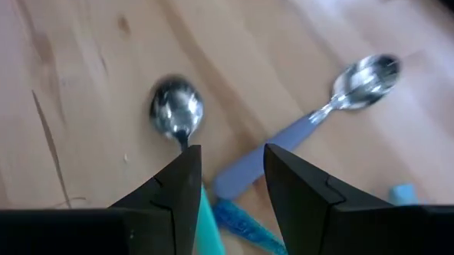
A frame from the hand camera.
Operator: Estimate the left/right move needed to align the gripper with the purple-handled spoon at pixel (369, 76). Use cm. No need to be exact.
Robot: right 12
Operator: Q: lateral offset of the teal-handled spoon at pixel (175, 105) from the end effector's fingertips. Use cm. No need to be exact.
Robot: left 4
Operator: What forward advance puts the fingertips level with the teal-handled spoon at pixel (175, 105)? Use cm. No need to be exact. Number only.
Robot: 8
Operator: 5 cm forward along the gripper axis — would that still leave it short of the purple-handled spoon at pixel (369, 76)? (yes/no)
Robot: Yes.
